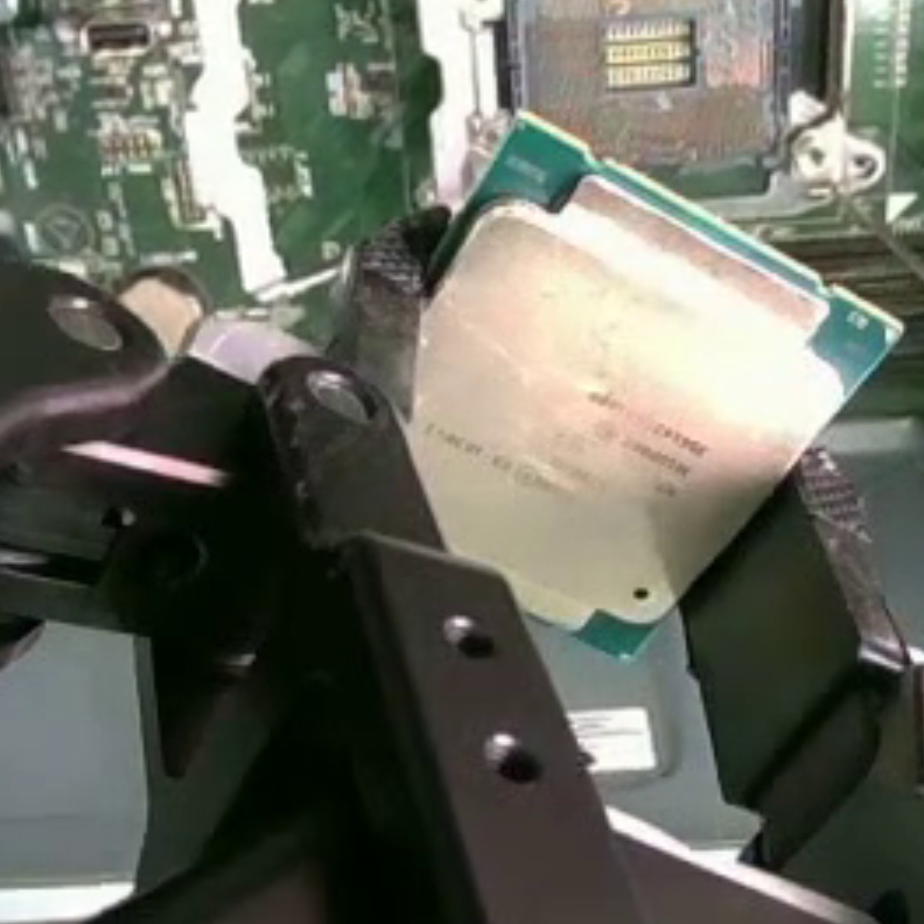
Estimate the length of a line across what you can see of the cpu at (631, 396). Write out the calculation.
Physical size ~ 4.6 cm
Edge pixels: (438, 232), (758, 504)
Size in the image = sqrt((758 - 438)**2 + (504 - 232)**2) = 420 px
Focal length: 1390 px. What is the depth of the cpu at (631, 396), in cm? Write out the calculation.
Distance from the camera = focal length * physical size / size in the image = 1390 * 4.6 / 420 = 15.2 cm
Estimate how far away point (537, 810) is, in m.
0.078
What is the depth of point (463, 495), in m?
0.153
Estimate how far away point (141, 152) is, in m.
0.303
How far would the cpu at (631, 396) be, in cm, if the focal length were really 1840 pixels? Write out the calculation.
Distance from the camera = focal length * physical size / size in the image = 1840 * 4.6 / 420 = 20.2 cm
